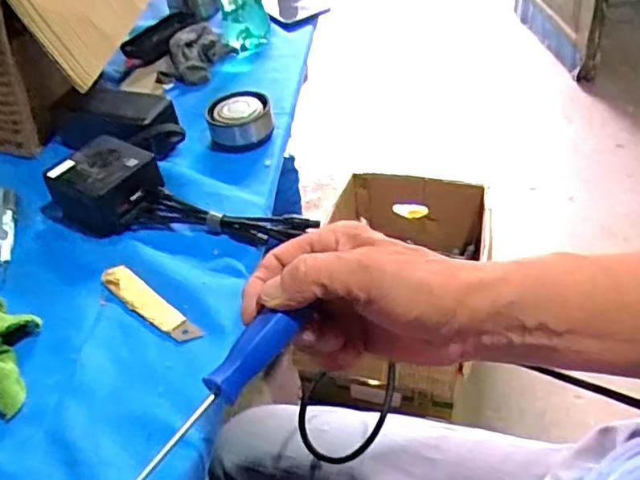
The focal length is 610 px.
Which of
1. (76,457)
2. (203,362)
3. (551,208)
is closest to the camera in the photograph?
(76,457)

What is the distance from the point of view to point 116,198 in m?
0.545

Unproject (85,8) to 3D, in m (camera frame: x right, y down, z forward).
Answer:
(-0.240, -0.237, 0.620)

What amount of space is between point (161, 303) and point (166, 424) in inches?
4.13

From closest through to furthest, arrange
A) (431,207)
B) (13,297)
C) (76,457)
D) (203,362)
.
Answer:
(76,457), (203,362), (13,297), (431,207)

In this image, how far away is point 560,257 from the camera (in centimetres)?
32.8

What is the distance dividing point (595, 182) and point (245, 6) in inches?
39.48

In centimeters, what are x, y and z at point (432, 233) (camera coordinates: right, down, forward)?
(24.2, -1.3, 130.7)

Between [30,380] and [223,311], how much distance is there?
0.144 meters

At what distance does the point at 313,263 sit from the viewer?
0.297 m

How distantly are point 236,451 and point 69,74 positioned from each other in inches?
15.41

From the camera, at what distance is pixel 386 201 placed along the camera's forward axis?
4.184 feet

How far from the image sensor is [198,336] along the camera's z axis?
0.447 m

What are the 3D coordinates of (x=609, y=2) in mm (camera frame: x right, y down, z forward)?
(780, -639, 1634)

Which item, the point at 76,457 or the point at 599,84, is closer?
the point at 76,457

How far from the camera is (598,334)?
1.053ft

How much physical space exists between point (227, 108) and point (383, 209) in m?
0.703

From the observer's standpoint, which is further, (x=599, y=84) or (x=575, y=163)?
(x=599, y=84)

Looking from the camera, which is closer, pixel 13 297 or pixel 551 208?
pixel 13 297

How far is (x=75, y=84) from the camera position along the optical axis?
592 millimetres

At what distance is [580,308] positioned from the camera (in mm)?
317

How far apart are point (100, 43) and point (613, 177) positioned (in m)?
1.211

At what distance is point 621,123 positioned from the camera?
4.938 feet
